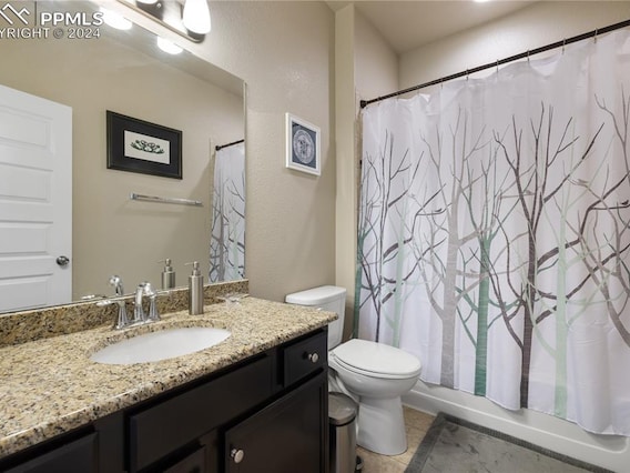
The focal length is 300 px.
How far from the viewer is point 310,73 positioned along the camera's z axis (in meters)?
1.92

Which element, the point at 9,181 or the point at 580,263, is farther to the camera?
the point at 580,263

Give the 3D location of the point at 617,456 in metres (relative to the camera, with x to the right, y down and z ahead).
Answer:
(1.42, 1.03, 1.39)

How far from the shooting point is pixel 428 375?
182 centimetres

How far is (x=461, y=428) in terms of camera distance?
5.77 ft

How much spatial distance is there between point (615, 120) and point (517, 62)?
536 millimetres

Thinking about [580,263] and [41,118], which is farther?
[580,263]

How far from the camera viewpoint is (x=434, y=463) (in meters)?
1.49

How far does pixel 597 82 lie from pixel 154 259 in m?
2.10

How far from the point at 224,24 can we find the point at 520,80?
151cm

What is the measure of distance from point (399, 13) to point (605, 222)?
188 cm

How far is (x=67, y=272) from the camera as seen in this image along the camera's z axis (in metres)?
0.95

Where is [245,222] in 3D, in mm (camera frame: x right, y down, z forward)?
(-342, -69, 1495)

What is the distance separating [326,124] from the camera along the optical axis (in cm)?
206

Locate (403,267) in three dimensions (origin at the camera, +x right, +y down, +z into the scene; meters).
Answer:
(0.56, 0.19, 1.91)

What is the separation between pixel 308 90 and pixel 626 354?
211 centimetres

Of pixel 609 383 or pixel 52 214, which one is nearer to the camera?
pixel 52 214

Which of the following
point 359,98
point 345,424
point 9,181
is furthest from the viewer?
point 359,98

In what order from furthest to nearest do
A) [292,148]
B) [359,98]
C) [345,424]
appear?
[359,98]
[292,148]
[345,424]

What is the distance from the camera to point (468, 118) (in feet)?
5.58

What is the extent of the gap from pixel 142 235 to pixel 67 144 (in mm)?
363

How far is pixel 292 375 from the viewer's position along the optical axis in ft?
3.16

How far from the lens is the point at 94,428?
1.82ft
